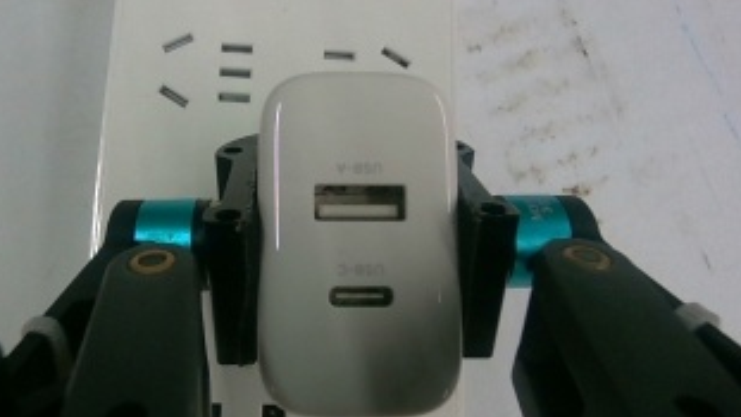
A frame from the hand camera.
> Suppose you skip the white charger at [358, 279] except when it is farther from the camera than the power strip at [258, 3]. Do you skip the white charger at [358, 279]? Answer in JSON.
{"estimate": "yes"}
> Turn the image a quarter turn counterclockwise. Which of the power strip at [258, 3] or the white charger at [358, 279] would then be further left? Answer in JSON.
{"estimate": "the power strip"}
